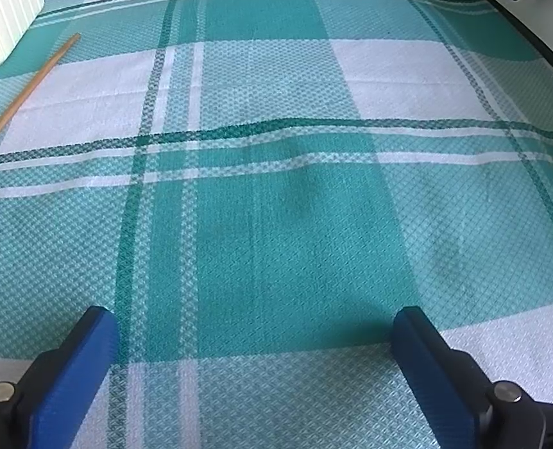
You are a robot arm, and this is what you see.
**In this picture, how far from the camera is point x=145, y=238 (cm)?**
13.4 centimetres

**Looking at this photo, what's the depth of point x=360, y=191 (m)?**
0.149 metres

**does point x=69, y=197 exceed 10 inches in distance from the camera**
no

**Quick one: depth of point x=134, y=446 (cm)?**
9.4 centimetres

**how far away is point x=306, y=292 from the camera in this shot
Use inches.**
4.9 inches

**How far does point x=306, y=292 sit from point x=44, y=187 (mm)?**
115 millimetres

